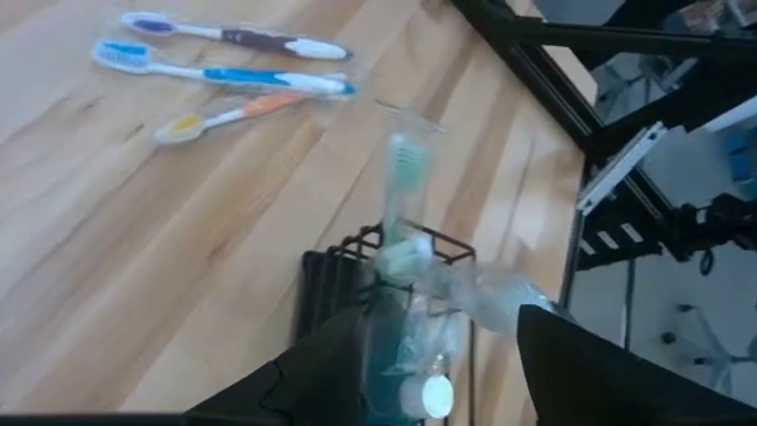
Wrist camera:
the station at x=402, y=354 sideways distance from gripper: 0.013 m to the left
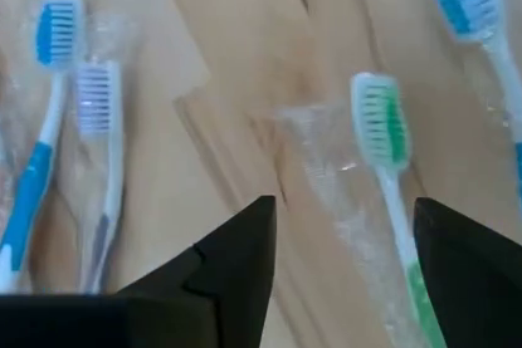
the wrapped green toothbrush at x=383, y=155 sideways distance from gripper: 0.014 m to the right
